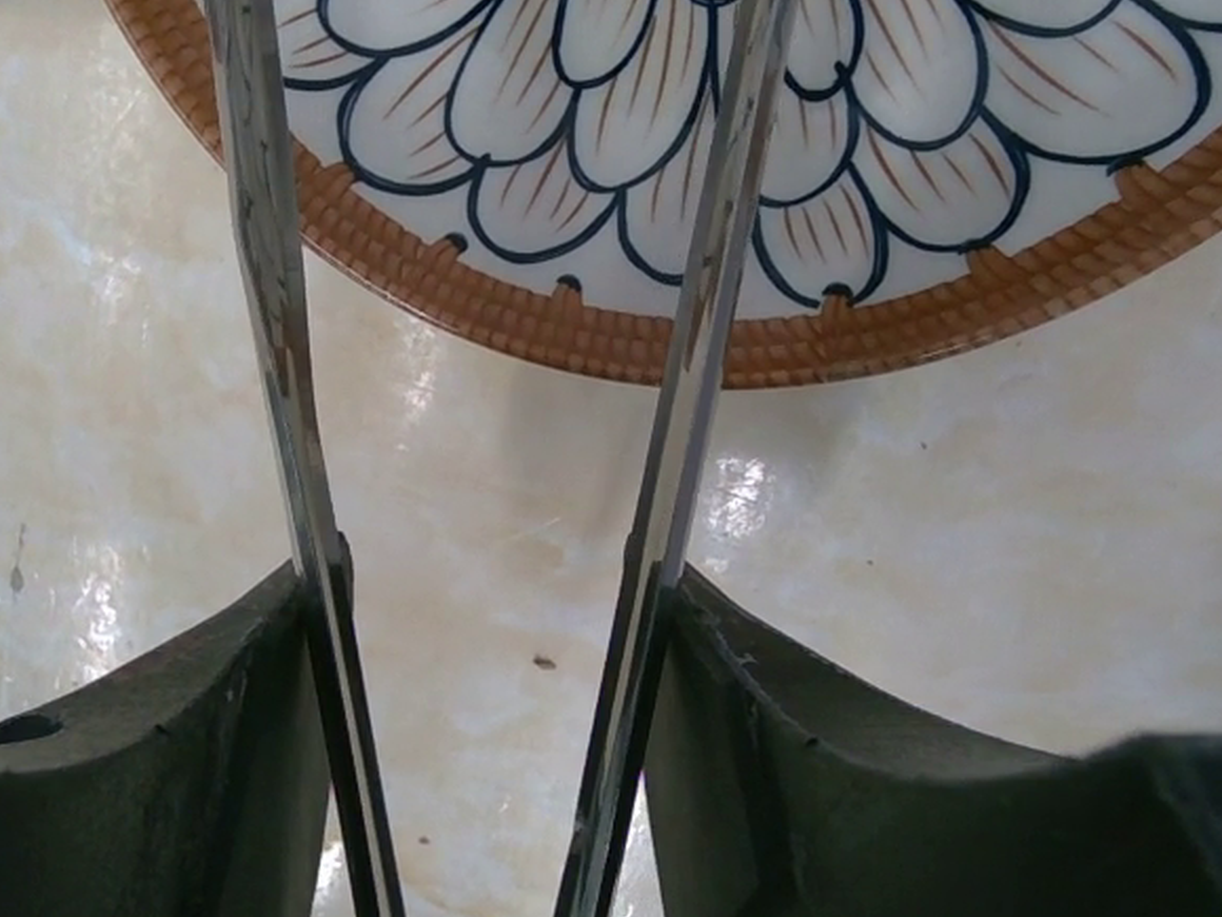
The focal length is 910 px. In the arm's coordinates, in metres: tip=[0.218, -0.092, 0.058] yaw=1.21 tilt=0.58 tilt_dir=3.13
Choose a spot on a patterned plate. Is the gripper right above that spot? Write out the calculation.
Patterned plate: pixel (1073, 79)
Going straight down, the gripper lands at: (542, 456)
Gap right in the picture ≈ 0.082 m
Gap up in the picture ≈ 0.075 m
Picture right, in the arm's axes = (cos(yaw), sin(yaw)) = (cos(1.21), sin(1.21)) = (0.353, 0.936)
Picture up, in the arm's axes = (-sin(yaw), cos(yaw)) = (-0.936, 0.353)
Move = gap right * picture right + gap up * picture up = 0.082 * (0.353, 0.936) + 0.075 * (-0.936, 0.353) = (-0.041, 0.103) m
New position = tip + move = (0.218, -0.092) + (-0.041, 0.103) = (0.177, 0.011) m
Distance to move = sqrt((-0.041)^2 + 0.103^2) = 0.111 m
Lined up (within 0.02 m)? 0.111 >= 0.02, so no
